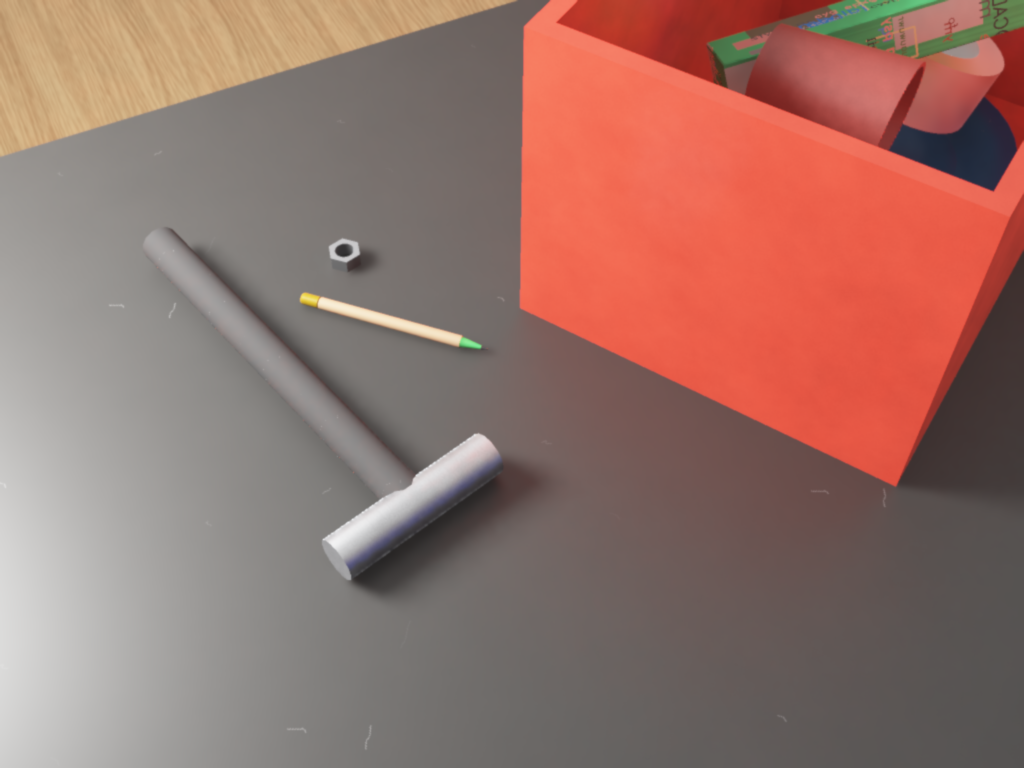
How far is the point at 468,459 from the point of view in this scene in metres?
0.744

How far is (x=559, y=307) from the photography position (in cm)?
82.7

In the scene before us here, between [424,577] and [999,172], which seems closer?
[424,577]

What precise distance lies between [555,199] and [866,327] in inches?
7.56

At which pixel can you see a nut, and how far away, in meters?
[345,249], 0.876 meters

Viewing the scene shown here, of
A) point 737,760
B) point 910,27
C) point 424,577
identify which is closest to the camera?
point 737,760

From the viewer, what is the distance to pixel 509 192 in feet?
3.010

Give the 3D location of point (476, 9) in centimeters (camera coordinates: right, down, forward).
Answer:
(-7.1, -74.4, 259.0)

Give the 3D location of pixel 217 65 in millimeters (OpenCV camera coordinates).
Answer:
(-560, -605, 2478)

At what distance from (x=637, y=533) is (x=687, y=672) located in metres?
0.089

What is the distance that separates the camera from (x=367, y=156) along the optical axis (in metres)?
0.940

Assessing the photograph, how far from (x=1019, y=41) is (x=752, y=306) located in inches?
14.67

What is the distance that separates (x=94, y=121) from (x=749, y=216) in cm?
195.2

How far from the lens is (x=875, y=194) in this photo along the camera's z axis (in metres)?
0.626

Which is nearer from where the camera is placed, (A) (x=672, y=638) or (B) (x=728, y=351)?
(A) (x=672, y=638)

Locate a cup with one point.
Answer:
(836, 83)

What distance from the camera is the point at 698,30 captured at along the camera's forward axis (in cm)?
88.2

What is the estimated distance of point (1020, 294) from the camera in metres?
0.860

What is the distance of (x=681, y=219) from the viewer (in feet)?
2.334
